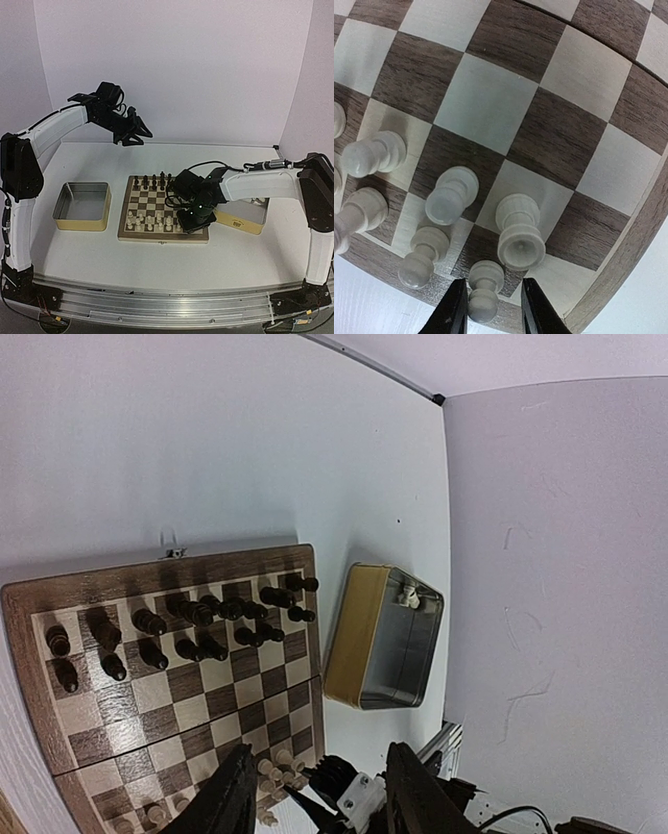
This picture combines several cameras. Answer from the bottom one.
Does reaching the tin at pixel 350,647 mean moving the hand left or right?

right

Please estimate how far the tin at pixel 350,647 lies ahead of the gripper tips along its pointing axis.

approx. 0.28 m

